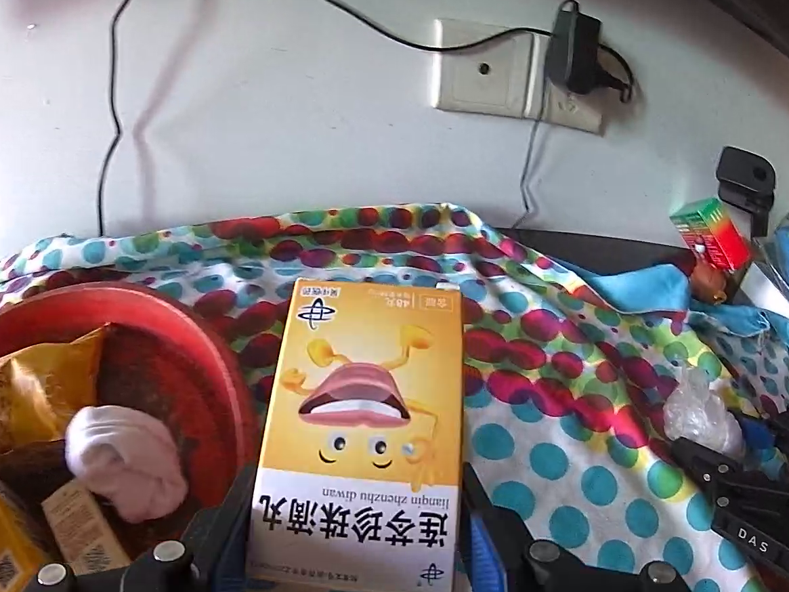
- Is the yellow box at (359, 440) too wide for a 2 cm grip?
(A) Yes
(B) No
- (A) Yes
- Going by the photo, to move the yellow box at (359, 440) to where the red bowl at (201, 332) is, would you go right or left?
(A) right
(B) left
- (B) left
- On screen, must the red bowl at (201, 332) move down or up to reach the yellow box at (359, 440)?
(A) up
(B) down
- (B) down
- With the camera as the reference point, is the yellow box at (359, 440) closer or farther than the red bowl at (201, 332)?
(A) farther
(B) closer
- (B) closer
